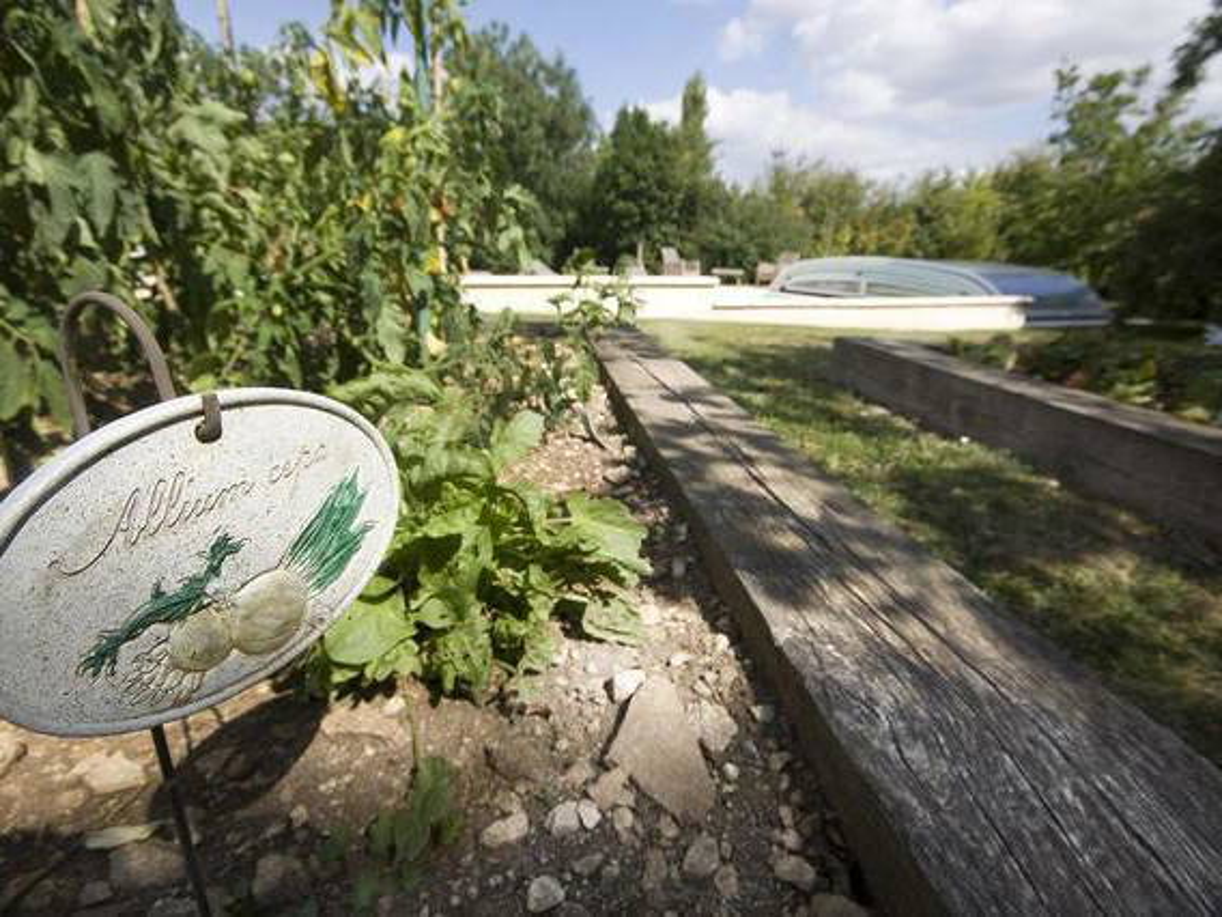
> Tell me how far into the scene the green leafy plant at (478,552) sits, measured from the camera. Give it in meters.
Close to 0.729 m.
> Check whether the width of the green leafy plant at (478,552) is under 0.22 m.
no
